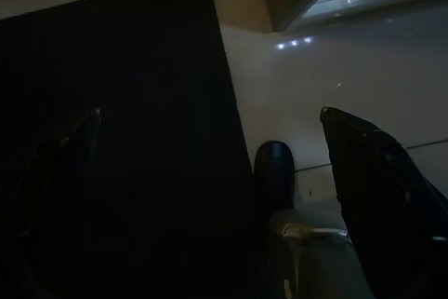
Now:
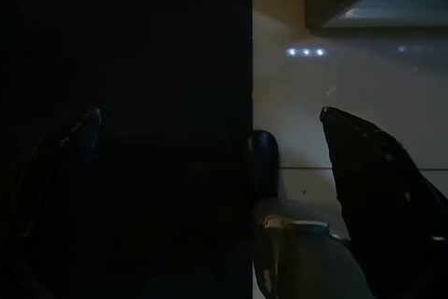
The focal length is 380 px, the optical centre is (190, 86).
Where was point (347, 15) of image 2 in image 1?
[309, 11]
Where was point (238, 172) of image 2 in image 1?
[241, 187]
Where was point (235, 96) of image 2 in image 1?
[222, 113]
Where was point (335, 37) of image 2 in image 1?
[306, 33]
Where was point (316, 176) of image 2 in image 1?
[322, 174]
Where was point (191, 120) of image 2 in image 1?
[184, 146]
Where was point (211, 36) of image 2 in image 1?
[185, 60]
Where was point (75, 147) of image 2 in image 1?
on the gripper
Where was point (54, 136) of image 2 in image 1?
on the gripper
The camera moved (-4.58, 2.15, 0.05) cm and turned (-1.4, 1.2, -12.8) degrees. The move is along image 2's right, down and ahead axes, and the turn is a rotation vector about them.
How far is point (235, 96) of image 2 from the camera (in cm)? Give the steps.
Match in image 1: (222, 113)
Lens distortion: small
Without the rotation = (222, 113) rotated by (1.4, -1.2, 12.8) degrees = (208, 109)
Shift in x = 208 − 235 = -27 px
Pixels from centre = 208 − 190 = 18 px
Depth = (focal length × move right − pixels from centre × move ahead) / shift = (380 × (-4.58) − 18 × 0.05) / (-27) = (-1740.4 − 0.9) / (-27) = -1741.3 / (-27) = 64.5 cm
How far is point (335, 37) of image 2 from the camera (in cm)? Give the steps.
Match in image 1: (306, 33)
Lens distortion: small
Without the rotation = (306, 33) rotated by (1.4, -1.2, 12.8) degrees = (308, 50)
Shift in x = 308 − 335 = -27 px
Pixels from centre = 308 − 190 = 118 px
Depth = (focal length × move right − pixels from centre × move ahead) / shift = (380 × (-4.58) − 118 × 0.05) / (-27) = (-1740.4 − 5.9) / (-27) = -1746.3 / (-27) = 64.7 cm
